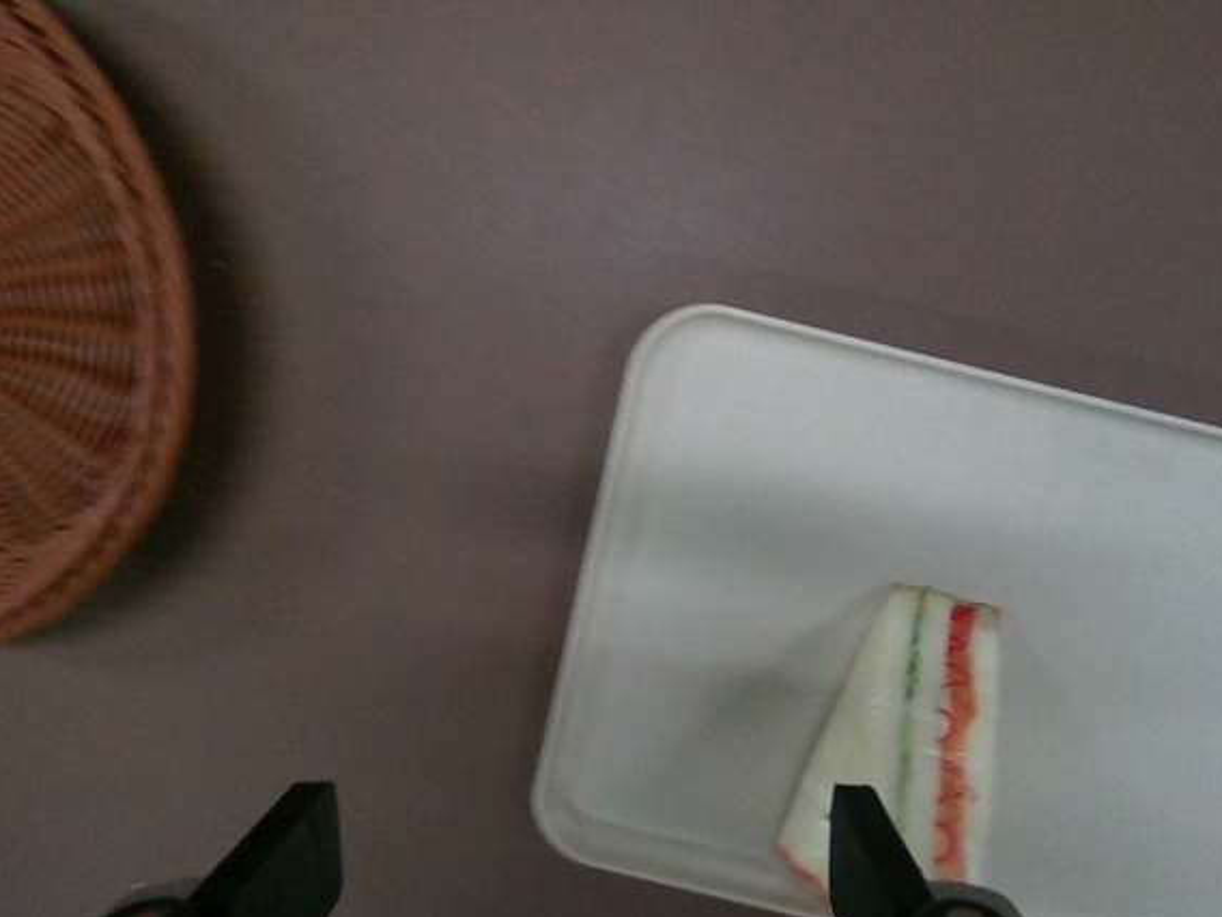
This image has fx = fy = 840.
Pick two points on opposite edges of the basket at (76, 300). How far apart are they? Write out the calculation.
Actual span ≈ 21.0 cm
Edge pixels: (76, 44), (76, 603)
Span in pixels = 603 - 44 = 559 px
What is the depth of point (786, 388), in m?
0.351
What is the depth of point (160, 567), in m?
0.390
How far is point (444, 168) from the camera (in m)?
0.343
